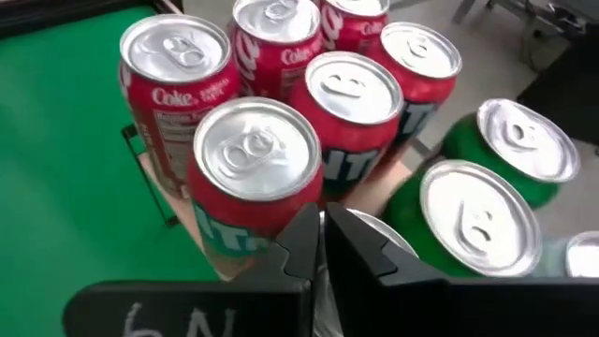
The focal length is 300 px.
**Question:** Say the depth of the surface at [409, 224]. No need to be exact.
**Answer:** 132 mm

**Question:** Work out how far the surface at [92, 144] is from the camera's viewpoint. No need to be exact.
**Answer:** 416 mm

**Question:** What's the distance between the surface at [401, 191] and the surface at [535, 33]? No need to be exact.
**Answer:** 2858 mm

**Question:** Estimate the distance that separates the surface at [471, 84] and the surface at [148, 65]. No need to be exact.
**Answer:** 2282 mm

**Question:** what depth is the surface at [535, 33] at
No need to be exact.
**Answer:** 2216 mm

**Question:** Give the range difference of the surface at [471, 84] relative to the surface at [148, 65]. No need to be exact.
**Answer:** 1861 mm

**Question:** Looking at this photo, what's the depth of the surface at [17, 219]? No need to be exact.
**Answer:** 348 mm

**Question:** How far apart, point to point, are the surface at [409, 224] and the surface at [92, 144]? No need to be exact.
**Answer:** 441 mm

